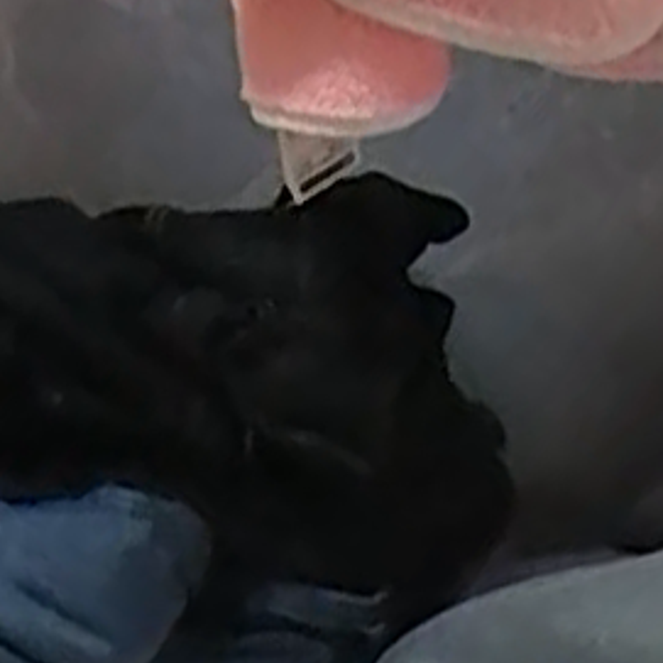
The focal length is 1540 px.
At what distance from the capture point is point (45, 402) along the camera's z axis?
1.739ft

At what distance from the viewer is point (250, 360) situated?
1.740 feet

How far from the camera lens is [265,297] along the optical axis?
21.03 inches

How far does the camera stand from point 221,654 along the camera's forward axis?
22.78 inches

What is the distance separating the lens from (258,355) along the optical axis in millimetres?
531

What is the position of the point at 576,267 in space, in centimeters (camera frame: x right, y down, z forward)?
(10.0, -2.6, 64.7)

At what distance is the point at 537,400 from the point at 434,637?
17.3 centimetres

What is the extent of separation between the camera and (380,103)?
1.357 feet

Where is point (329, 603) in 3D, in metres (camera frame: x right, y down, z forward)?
(-0.001, 0.100, 0.575)

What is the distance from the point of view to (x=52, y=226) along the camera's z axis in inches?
21.26

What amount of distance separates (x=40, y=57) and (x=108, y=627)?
0.745ft

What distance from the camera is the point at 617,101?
0.578m

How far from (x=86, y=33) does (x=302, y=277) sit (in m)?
0.137

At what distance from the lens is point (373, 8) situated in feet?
1.273

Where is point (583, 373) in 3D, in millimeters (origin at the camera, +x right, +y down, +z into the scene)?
(108, 18, 680)
